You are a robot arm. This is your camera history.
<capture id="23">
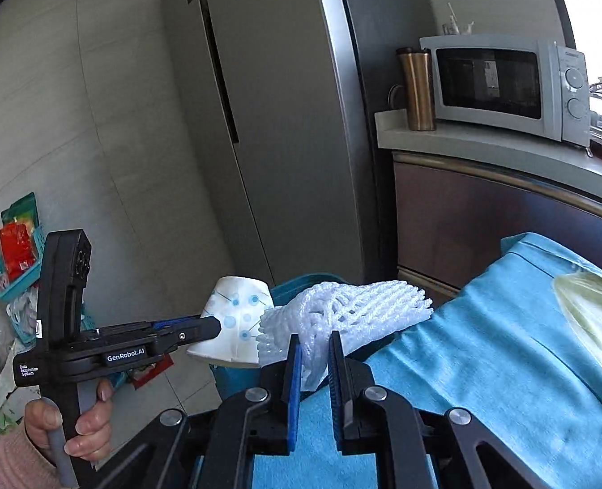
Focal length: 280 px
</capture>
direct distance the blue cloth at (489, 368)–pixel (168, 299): 147.4cm.
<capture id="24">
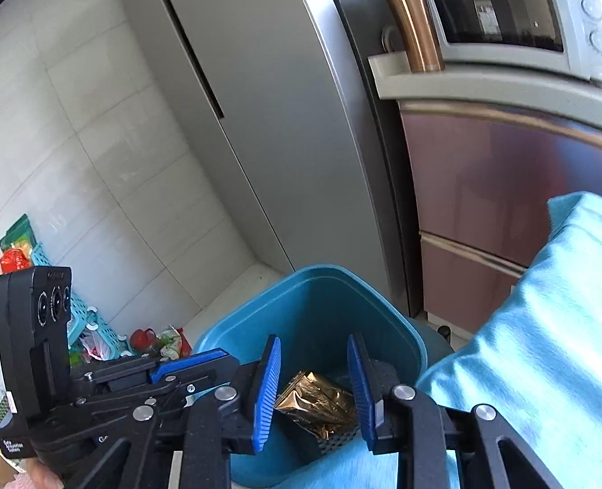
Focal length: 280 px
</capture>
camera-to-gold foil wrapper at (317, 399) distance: 29.5cm.
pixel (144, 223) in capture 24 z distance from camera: 112.4cm.
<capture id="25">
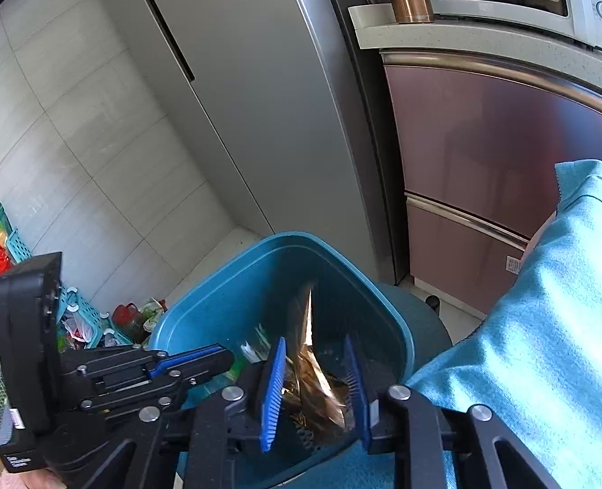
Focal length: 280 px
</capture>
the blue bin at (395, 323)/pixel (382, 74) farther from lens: Pixel (382, 74).
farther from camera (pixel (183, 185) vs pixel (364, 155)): Pixel (183, 185).
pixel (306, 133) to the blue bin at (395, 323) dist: 47.2cm.
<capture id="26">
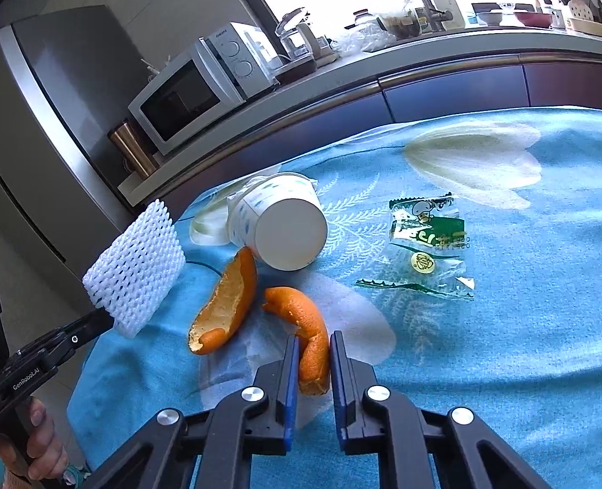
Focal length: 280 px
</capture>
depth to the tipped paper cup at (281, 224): 17.9cm.
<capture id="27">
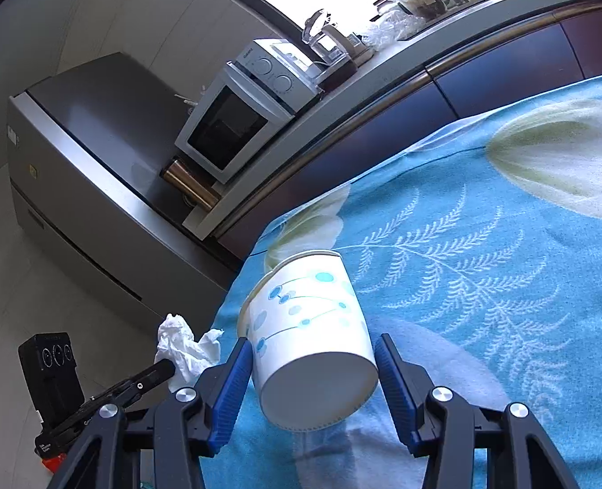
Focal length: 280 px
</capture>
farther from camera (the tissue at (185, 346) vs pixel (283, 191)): Pixel (283, 191).
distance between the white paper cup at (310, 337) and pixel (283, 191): 56.5cm.
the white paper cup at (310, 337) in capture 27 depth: 10.3cm.
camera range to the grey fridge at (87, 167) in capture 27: 63.0cm.
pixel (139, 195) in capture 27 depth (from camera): 74.2cm.
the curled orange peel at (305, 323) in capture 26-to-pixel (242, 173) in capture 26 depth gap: 51.8cm.
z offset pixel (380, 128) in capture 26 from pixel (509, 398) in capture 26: 21.9cm.
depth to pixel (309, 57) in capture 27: 83.8cm.
